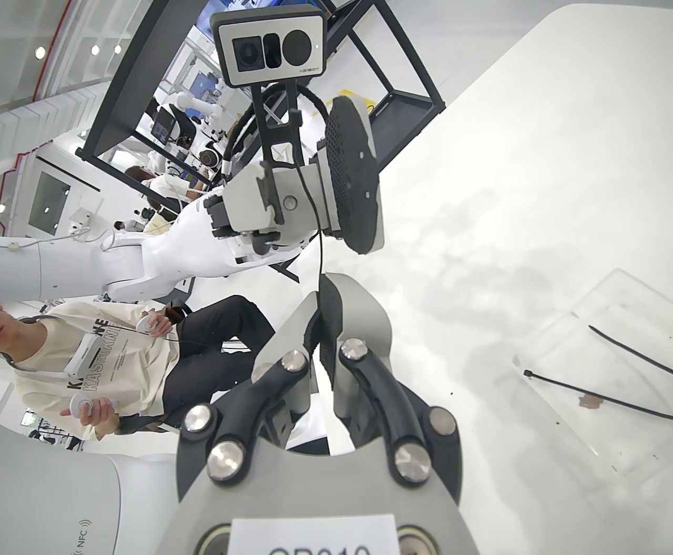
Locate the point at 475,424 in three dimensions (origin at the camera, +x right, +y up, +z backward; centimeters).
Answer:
(12.0, -13.0, -20.2)

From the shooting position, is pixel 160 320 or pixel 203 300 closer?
pixel 160 320

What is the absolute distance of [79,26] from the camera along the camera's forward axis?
2570 mm

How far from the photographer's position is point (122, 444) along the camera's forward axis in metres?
1.860

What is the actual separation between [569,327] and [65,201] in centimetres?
537.1

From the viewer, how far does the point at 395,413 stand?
0.065 meters

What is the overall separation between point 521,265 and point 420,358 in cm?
13.2

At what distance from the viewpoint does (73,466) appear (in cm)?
27.8

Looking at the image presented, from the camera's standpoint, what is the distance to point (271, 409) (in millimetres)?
71

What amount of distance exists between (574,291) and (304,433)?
61.4 centimetres

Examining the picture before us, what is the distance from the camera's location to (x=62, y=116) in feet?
9.791

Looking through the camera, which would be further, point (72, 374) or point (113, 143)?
point (72, 374)

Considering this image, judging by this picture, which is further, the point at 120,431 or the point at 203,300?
the point at 203,300

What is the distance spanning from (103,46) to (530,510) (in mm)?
5560

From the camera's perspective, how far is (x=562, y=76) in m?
0.278

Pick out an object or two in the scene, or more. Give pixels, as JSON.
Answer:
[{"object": "clear tray", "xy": [631, 295]}, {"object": "zip tie", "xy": [320, 258]}]

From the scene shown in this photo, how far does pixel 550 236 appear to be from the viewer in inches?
8.78

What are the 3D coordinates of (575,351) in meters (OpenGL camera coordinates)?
(0.184, -0.063, -0.178)
